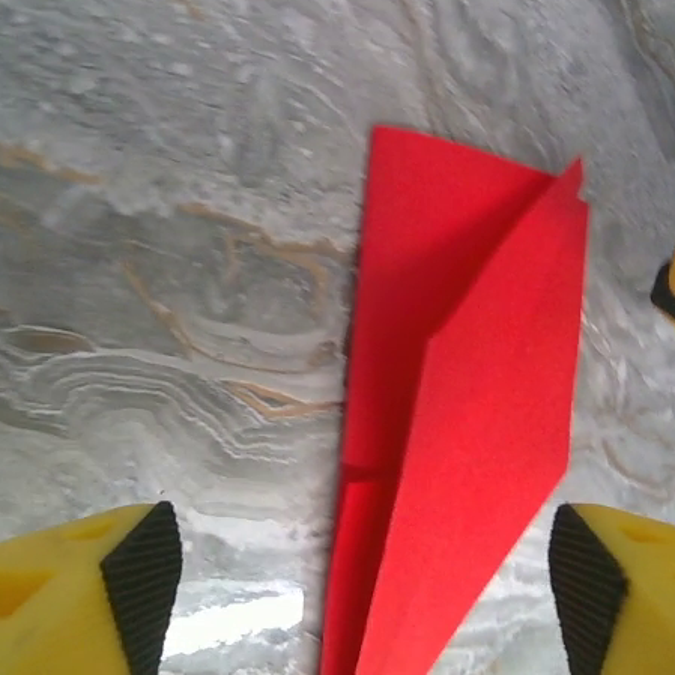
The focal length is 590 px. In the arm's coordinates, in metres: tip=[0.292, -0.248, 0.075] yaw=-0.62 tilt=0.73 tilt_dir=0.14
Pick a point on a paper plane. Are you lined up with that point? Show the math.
Paper plane: at (469, 390)
Where the gripper would land if lowered vertically: (230, 465)
Offset right in the picture ≈ 0.072 m
Offset up in the picture ≈ 0.015 m
Picture right, in the arm's axes = (cos(yaw), sin(yaw)) = (cos(-0.62), sin(-0.62)) = (0.814, -0.581)
Picture up, in the arm's axes = (-sin(yaw), cos(yaw)) = (0.581, 0.814)
Move = offset right * picture right + offset up * picture up = 0.072 * (0.814, -0.581) + 0.015 * (0.581, 0.814) = (0.067, -0.030) m
Goal = tip + move = (0.292, -0.248) + (0.067, -0.030) = (0.359, -0.278) m
Length of the move = sqrt(0.067^2 + (-0.030)^2) = 0.073 m
Lined up (within 0.02 m)? 0.073 >= 0.02, so no
